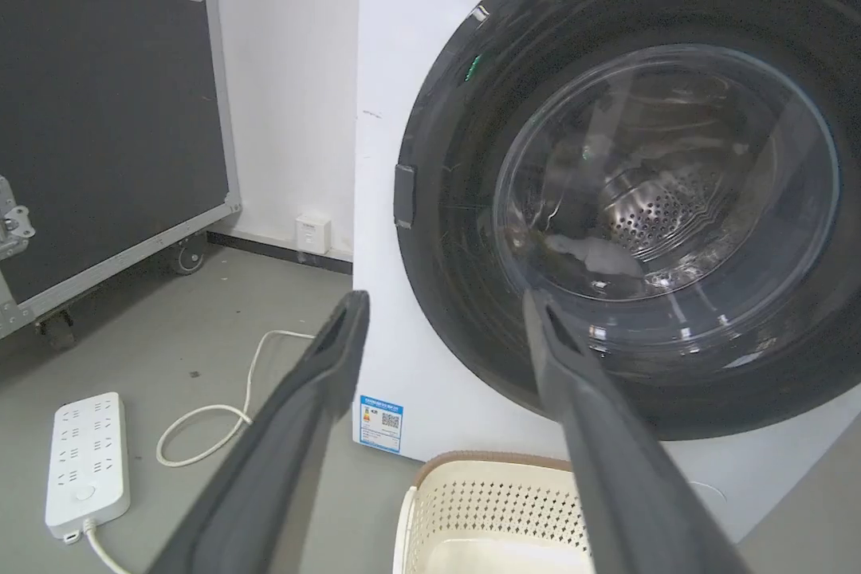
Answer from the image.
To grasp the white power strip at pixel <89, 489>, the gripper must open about 107 mm.
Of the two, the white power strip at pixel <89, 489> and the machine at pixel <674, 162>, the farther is the white power strip.
